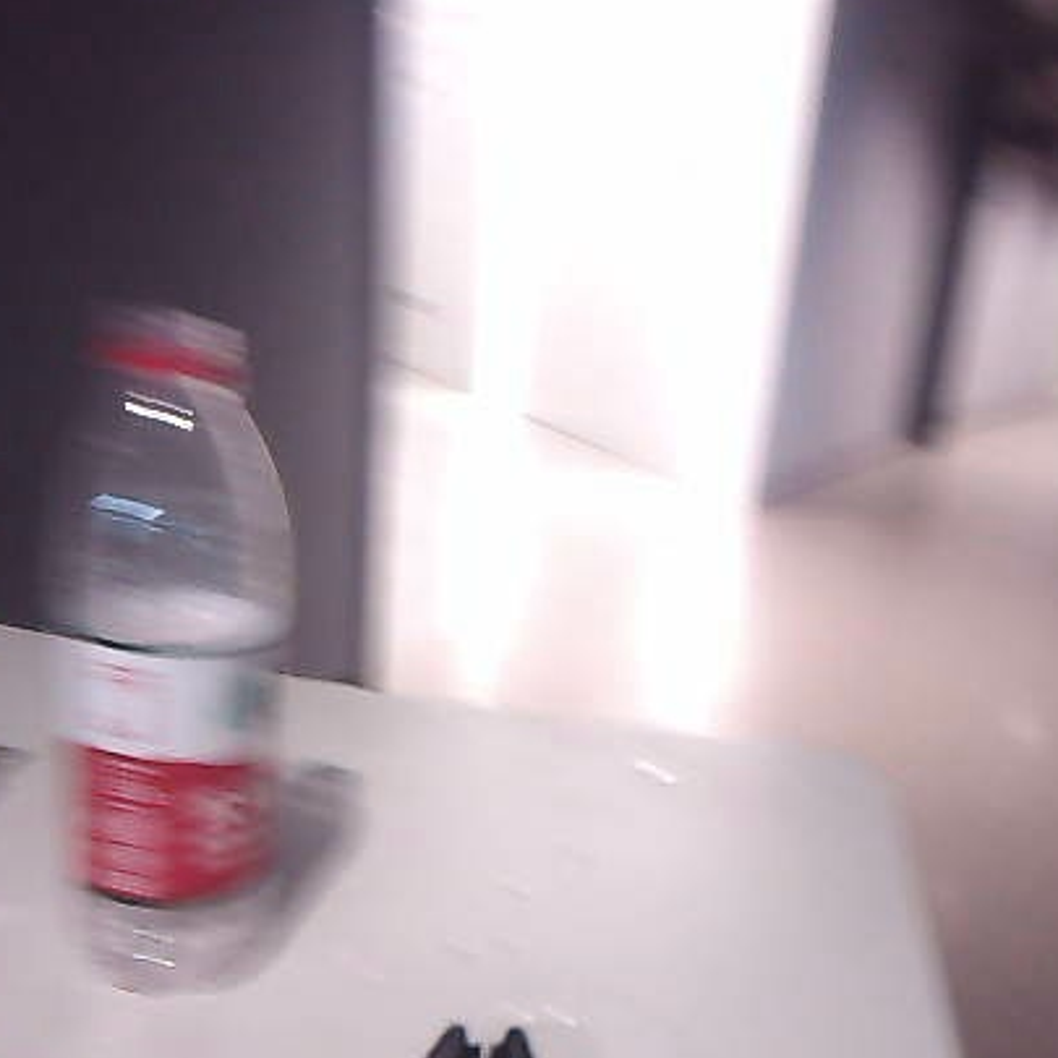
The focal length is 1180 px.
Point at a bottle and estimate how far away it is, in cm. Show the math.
Pixel: (171, 526)
Edges: (171, 312), (171, 988)
Size in the image = 988 - 312 = 676 px
True size ≈ 23.3 cm
Distance from the camera = focal length * true size / size in the image = 1180 * 23.3 / 676 = 40.7 cm
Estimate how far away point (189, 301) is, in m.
2.105
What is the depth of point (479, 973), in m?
0.457
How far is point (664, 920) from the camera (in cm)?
51.2
